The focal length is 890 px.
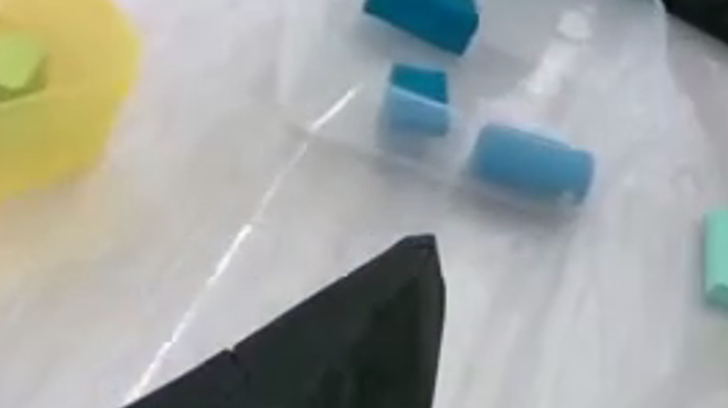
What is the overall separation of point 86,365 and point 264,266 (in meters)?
0.080

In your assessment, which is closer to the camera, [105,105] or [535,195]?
[105,105]

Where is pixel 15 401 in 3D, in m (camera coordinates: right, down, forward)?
(-0.121, 0.069, 0.363)

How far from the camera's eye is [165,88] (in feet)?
1.518

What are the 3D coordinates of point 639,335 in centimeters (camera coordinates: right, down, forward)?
(14.0, 6.8, 44.3)

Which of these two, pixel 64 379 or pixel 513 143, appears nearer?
pixel 64 379

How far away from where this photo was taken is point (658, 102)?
0.554m

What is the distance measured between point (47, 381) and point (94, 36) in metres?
0.144

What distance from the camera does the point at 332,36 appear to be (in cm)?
51.4

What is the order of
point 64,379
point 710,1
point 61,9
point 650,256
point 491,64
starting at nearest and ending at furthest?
point 64,379, point 61,9, point 650,256, point 491,64, point 710,1

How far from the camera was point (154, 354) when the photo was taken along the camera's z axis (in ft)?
1.261

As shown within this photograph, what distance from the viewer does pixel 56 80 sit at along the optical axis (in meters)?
0.442

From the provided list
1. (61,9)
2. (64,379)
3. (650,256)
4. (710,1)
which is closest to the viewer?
(64,379)

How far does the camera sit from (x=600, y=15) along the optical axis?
0.592m

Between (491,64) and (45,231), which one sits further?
(491,64)

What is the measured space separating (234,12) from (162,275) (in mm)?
168

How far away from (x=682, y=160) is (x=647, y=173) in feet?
0.113

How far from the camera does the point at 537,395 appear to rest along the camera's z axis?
1.347 feet

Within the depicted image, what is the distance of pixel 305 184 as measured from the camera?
0.449m

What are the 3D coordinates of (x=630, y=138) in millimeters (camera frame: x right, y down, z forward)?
(163, -39, 528)

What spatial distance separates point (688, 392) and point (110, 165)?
29.3 cm

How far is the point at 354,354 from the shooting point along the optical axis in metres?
0.079

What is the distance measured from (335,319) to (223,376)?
1.3cm
